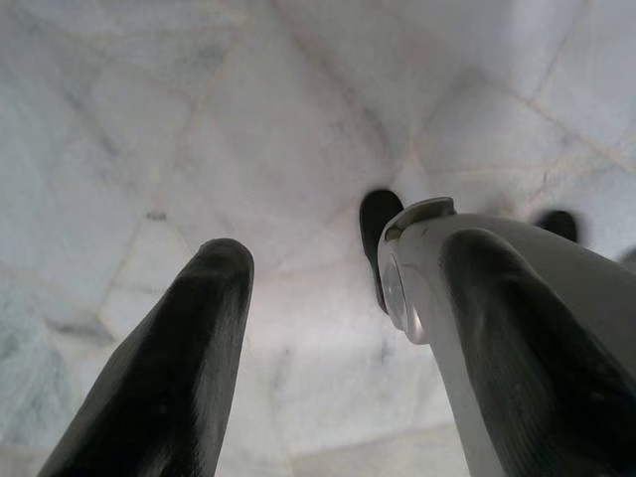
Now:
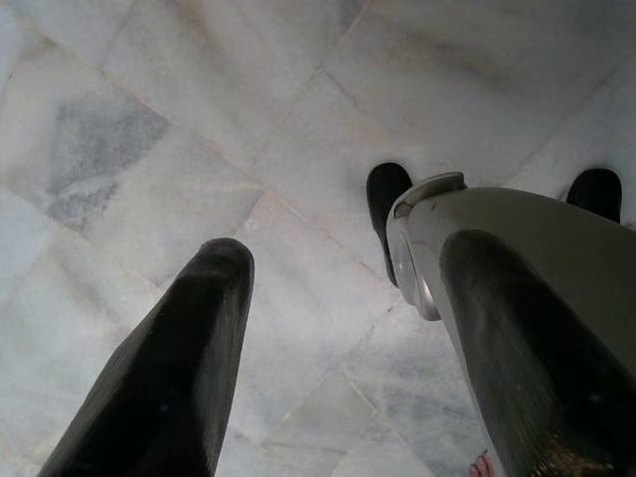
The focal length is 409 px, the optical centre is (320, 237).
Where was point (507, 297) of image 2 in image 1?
on the gripper
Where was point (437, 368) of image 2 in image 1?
hidden
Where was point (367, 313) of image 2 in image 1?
hidden
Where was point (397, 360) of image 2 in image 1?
hidden
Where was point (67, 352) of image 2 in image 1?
hidden
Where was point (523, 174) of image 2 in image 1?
out of view
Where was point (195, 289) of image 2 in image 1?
on the gripper
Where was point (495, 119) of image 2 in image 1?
out of view
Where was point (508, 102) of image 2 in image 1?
out of view
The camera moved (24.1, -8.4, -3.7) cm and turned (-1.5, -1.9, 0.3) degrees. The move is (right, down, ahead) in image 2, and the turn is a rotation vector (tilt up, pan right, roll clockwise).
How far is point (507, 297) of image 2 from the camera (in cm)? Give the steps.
Match in image 1: it moves with the camera, so can't triangulate
Estimated depth ≈ 7.3 cm
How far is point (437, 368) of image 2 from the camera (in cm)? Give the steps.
Match in image 1: hidden, so can't triangulate
Estimated depth ≈ 64.4 cm
